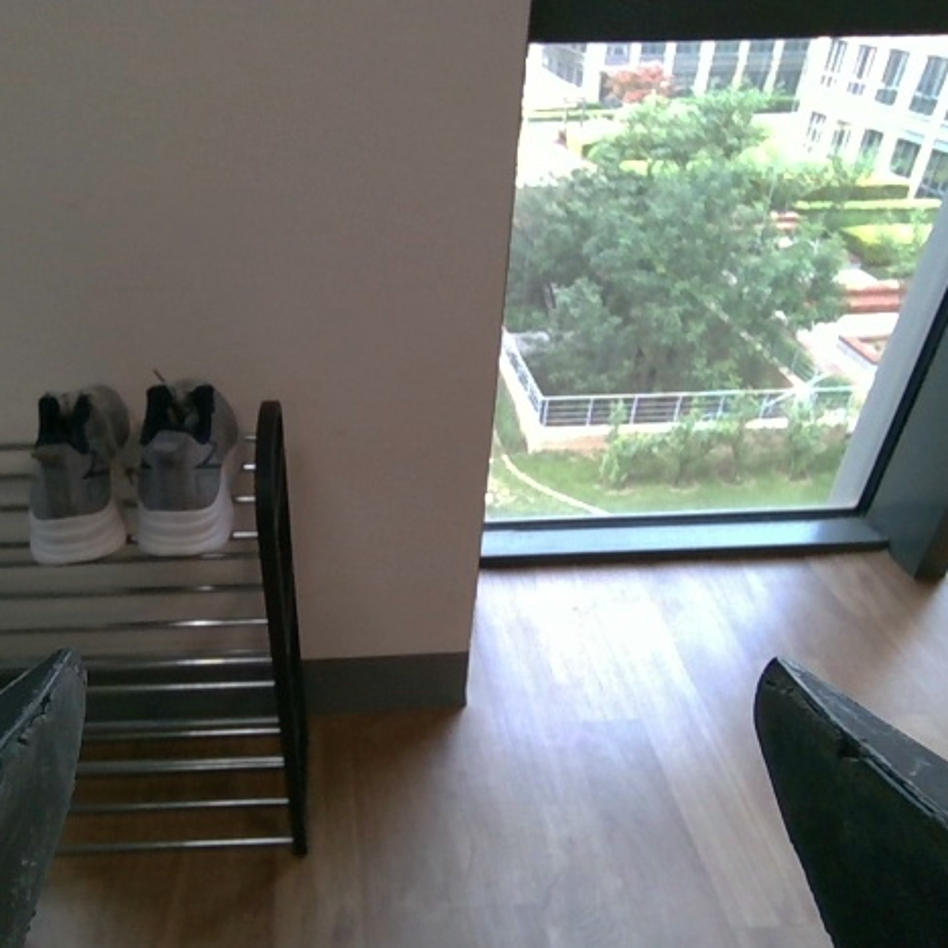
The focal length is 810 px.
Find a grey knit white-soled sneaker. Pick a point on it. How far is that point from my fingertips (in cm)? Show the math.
Where the fingertips would meet: pixel (419, 678), depth ≈ 10.0 cm
Grey knit white-soled sneaker: pixel (78, 526), depth ≈ 67.2 cm
Ahead = object depth - fingertip depth = 67.2 - 10.0 = 57.2 cm
Right of the fingertips ≈ -23.9 cm
Down from the fingertips ≈ 0.2 cm
Straight-line distance = sqrt(ahead^2 + right^2 + down^2) = sqrt(57.2^2 + (-23.9)^2 + 0.2^2) = 62.0 cm
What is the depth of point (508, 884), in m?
0.89
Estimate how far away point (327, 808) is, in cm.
95.7
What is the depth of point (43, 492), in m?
0.66
